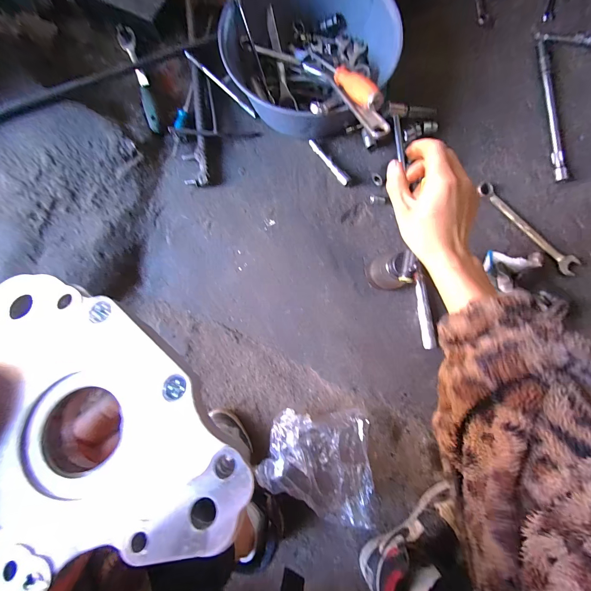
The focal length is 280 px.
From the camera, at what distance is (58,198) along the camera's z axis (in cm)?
57.9

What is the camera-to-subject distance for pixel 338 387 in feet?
1.994

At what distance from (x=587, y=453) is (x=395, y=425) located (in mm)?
419

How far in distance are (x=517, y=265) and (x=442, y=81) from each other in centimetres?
42.7

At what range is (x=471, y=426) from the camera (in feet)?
0.867

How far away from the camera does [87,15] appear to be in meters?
0.632

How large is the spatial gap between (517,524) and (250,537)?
40.5cm

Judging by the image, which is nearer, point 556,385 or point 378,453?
point 556,385

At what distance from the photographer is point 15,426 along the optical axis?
126 millimetres

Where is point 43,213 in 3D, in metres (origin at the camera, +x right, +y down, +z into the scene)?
(-0.519, -0.168, 0.580)

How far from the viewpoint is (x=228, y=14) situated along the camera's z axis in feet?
1.693

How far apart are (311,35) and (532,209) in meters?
0.598

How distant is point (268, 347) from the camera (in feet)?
2.044

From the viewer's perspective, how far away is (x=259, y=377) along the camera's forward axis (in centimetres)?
62.4

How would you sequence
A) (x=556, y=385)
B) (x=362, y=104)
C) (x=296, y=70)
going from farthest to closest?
(x=296, y=70)
(x=362, y=104)
(x=556, y=385)

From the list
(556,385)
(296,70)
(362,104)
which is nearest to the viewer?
(556,385)

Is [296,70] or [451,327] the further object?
[296,70]

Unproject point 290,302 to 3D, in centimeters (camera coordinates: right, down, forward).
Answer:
(-1.1, 1.4, 59.4)

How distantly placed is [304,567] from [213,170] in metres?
0.836

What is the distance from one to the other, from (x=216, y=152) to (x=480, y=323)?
0.583 metres

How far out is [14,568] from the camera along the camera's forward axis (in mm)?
110

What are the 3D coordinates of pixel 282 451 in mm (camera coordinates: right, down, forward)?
(-25, 290, 525)
